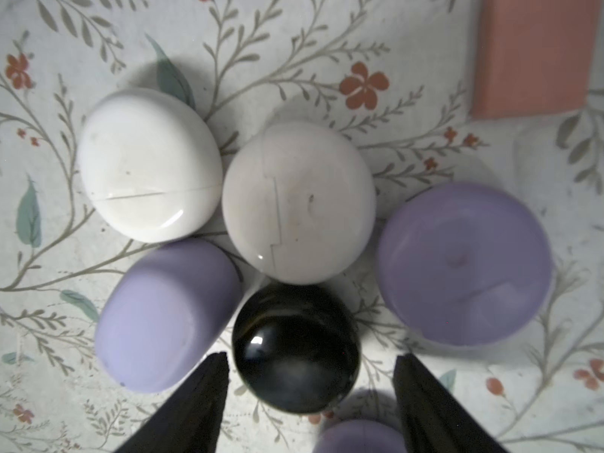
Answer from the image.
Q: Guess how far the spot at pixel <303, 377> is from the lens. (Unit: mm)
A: 91 millimeters.
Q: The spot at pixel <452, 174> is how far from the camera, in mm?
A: 83 millimeters.
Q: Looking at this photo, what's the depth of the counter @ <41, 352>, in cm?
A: 14.6 centimeters.
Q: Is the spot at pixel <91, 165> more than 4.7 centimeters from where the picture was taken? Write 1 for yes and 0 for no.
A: 1
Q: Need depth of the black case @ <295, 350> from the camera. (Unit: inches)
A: 3.5 inches.
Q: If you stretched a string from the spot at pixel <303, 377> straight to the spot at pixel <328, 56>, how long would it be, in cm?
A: 10.2 centimeters.
